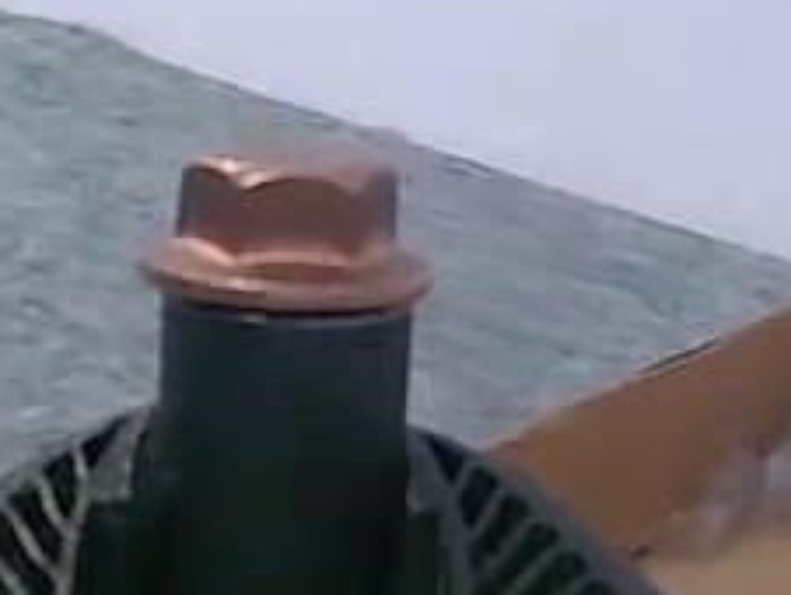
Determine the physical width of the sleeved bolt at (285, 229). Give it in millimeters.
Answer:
11 millimeters.
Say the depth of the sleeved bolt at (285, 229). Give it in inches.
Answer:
4.5 inches.
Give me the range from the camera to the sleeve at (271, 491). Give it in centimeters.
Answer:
11.6 centimeters.
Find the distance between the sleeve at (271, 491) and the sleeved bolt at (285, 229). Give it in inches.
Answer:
0.8 inches.
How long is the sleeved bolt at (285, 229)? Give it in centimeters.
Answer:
1.7 centimeters.
